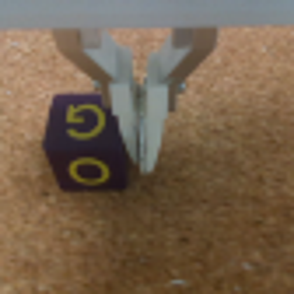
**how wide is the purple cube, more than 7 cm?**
nope

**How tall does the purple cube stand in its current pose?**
3.8 cm

